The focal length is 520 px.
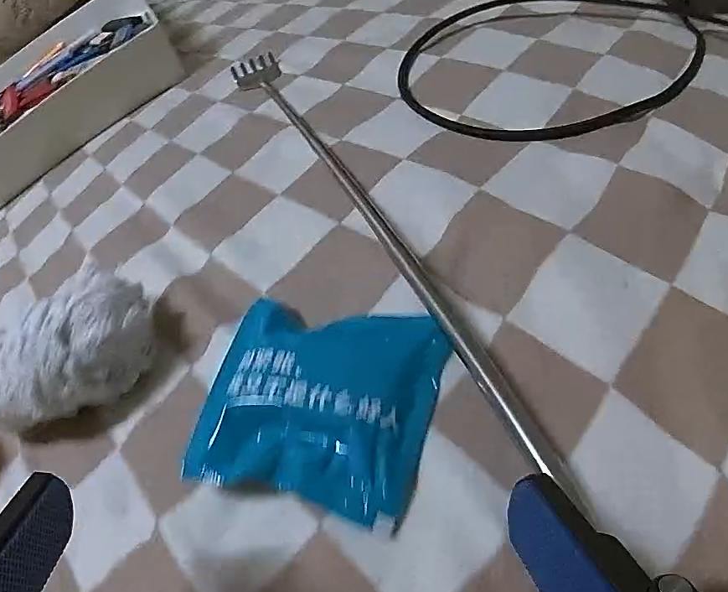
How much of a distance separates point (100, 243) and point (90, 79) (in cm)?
15.7

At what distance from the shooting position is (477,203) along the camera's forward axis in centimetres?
18.1

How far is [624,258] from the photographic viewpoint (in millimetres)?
148

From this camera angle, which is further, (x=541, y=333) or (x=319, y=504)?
(x=541, y=333)

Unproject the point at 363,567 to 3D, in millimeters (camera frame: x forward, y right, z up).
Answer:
(116, 1, -67)

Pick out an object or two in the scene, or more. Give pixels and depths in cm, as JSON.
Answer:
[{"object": "blue pouch", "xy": [318, 415], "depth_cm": 13.0}]

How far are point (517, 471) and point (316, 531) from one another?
0.177 feet

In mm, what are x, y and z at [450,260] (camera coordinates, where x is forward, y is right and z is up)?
(169, 29, 12)

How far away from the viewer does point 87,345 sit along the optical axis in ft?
0.51

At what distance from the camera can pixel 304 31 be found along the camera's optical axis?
1.069ft

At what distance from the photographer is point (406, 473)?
0.12 m

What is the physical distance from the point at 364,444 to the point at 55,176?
1.067ft

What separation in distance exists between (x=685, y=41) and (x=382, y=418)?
0.25 m

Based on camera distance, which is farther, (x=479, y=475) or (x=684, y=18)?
(x=684, y=18)

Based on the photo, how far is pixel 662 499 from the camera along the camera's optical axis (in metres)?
0.10

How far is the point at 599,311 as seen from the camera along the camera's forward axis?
0.14 m

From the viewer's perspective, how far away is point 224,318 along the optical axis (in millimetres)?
182

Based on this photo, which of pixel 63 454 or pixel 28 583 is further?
pixel 63 454
